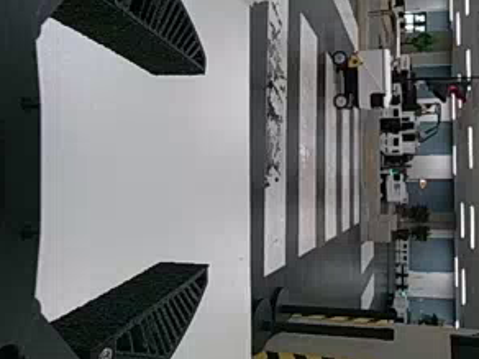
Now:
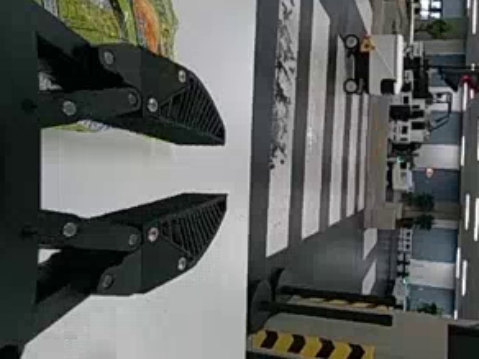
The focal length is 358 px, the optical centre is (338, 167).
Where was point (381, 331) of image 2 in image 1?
[383, 346]
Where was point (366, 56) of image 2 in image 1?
[355, 71]
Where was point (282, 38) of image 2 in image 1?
[272, 57]
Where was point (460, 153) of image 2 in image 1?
[451, 162]
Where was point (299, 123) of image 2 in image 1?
[291, 141]
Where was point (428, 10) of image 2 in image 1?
[413, 24]
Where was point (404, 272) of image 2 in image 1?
[403, 285]
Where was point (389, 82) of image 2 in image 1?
[378, 96]
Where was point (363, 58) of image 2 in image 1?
[351, 73]
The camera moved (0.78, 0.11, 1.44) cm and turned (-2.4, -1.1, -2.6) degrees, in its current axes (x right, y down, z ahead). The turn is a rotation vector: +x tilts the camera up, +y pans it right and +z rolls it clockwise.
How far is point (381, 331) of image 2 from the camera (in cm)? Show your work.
Same point in image 1: (383, 346)
Lens distortion: small
With the camera's turn undone = (383, 346) rotated by (2.4, 1.1, 2.6) degrees = (381, 330)
Shift in y = 330 − 331 = -1 px, too small to triangulate
Depth by eye ≈ 242.2 cm
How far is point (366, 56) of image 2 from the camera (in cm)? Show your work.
Same point in image 1: (355, 71)
Lens distortion: small
With the camera's turn undone = (355, 71) rotated by (2.4, 1.1, 2.6) degrees = (367, 56)
Shift in x = 367 − 366 = 1 px, too small to triangulate
Depth by eye ≈ 448.6 cm
